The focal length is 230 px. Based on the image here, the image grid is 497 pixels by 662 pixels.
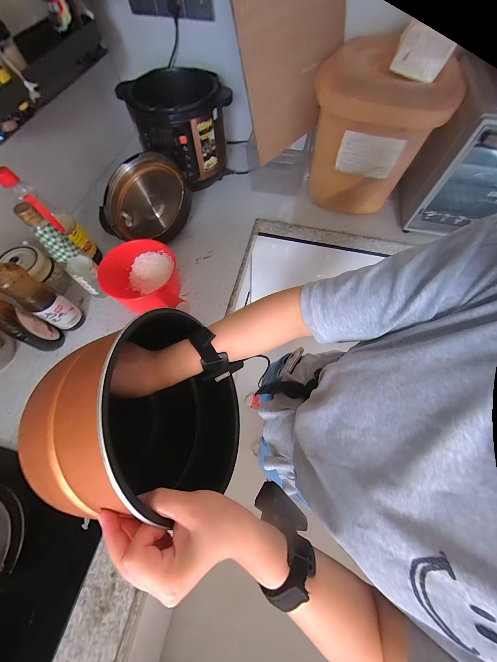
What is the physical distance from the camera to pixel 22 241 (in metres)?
0.61

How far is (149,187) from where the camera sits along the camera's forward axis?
69.6 centimetres

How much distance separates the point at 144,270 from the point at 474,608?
71.0 cm

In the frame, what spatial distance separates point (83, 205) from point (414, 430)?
105.5 cm

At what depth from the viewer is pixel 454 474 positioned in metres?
0.17

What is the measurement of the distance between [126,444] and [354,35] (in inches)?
38.85

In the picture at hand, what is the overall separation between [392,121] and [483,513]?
0.67 meters

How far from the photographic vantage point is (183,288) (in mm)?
645

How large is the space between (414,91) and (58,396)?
0.78 meters

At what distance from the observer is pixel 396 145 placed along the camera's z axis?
21.03 inches

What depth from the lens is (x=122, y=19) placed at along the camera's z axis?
0.74 m

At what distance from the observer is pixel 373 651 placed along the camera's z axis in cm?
21.2

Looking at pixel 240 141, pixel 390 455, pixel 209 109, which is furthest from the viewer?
pixel 240 141

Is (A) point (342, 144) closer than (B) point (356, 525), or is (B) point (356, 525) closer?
(B) point (356, 525)

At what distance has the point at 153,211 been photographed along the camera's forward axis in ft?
2.32

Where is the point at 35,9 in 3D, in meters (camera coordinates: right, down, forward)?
(-0.540, -0.816, 0.589)

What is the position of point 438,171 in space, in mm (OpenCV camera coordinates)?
(466, -390, 570)

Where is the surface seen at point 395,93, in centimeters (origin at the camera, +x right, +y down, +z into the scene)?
(29.2, -47.1, 46.1)

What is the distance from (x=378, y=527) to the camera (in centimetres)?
19.4

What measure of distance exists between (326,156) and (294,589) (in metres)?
0.83

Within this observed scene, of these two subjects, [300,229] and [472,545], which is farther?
[300,229]

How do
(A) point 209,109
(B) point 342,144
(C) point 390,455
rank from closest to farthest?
1. (C) point 390,455
2. (B) point 342,144
3. (A) point 209,109
